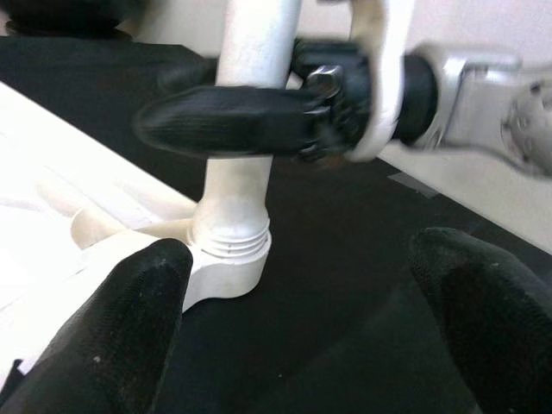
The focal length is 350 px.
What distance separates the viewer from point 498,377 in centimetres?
6.6

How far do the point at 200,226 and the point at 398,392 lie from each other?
17.4 centimetres

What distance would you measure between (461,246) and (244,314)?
19.5cm

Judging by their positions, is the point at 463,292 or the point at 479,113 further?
the point at 479,113

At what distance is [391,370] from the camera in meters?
0.24

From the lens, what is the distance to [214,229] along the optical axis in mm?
239

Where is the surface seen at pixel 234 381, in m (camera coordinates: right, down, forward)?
(-0.027, 0.107, 0.212)

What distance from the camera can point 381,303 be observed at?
0.29m

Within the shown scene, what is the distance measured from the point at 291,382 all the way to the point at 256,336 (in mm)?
38

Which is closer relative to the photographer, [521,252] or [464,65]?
[464,65]

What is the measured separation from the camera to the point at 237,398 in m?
0.20

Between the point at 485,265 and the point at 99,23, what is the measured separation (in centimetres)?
103.0

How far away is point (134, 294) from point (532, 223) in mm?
491

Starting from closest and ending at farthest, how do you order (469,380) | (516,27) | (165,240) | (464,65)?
(469,380)
(165,240)
(464,65)
(516,27)

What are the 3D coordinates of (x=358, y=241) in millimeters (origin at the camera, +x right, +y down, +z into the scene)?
(81, 36, 358)

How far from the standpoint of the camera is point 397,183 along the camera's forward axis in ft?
1.63

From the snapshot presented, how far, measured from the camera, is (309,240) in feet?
1.12

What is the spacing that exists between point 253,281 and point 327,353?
73mm

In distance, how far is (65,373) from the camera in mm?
56

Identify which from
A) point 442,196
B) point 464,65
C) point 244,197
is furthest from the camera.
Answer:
point 442,196

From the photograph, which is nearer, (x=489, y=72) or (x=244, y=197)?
(x=489, y=72)

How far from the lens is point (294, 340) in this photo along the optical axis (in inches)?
9.66

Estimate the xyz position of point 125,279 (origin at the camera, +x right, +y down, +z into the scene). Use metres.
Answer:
(-0.032, 0.015, 0.073)
